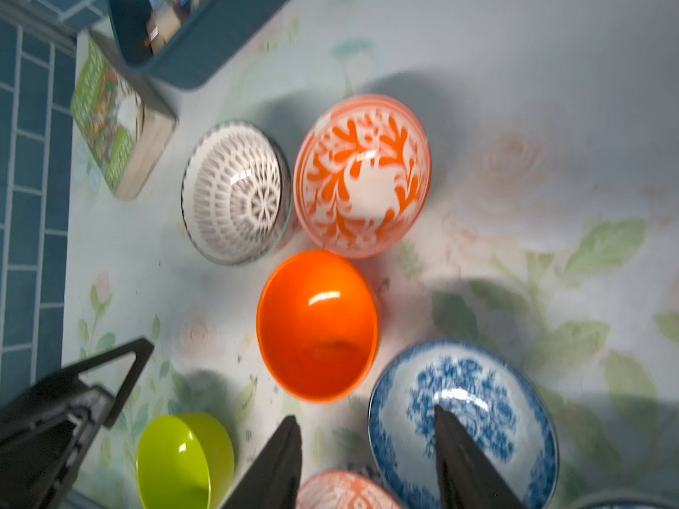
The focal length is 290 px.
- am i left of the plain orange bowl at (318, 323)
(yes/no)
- No.
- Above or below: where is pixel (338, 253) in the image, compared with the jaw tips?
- In the image, pixel (338, 253) is above the jaw tips.
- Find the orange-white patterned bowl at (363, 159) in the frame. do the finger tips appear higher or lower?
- In the frame, the finger tips appear lower than the orange-white patterned bowl at (363, 159).
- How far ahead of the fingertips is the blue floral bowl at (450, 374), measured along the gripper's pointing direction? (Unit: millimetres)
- Estimated 105 millimetres.
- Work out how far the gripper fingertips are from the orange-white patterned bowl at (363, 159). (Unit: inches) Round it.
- The fingertips are 8 inches from the orange-white patterned bowl at (363, 159).
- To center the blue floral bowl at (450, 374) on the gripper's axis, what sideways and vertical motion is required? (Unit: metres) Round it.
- To center the blue floral bowl at (450, 374) on the tool axis, the gripper moves 0.07 metres right and 0.09 metres down.
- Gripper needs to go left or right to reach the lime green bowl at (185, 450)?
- Left for the lime green bowl at (185, 450).
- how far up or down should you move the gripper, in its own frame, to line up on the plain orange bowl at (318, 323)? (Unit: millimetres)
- In the end effector's frame, the vertical correction needed to align with the plain orange bowl at (318, 323) is 85 millimetres down.
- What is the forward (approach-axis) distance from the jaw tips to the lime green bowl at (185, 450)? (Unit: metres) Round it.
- Estimated 0.15 metres.
